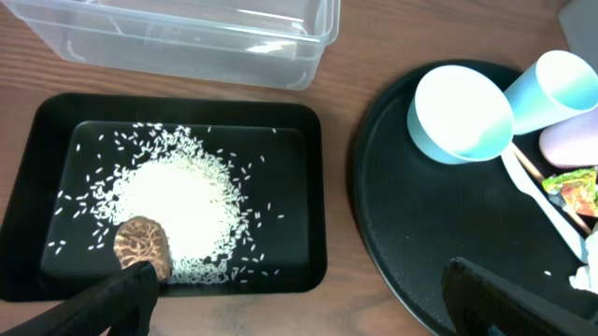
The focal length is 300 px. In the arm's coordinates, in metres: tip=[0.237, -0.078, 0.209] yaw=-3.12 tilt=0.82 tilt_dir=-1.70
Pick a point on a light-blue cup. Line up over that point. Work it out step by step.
Light-blue cup: pixel (555, 105)
Where the gripper would land: (263, 279)
Offset right in the image ≈ 0.288 m
Offset up in the image ≈ 0.171 m
Image right, in the arm's axes = (cos(yaw), sin(yaw)) = (cos(-3.12), sin(-3.12)) = (-1.000, -0.022)
Image up, in the arm's axes = (-sin(yaw), cos(yaw)) = (0.022, -1.000)
Move = offset right × image right + offset up × image up = 0.288 × (-1.000, -0.022) + 0.171 × (0.022, -1.000) = (-0.284, -0.177) m
New position = tip + move = (0.237, -0.078) + (-0.284, -0.177) = (-0.047, -0.255) m
Distance to move = √((-0.284)² + (-0.177)²) = 0.335 m
Lined up to begin with (within 0.02 m)? 0.335 ≥ 0.02, so no
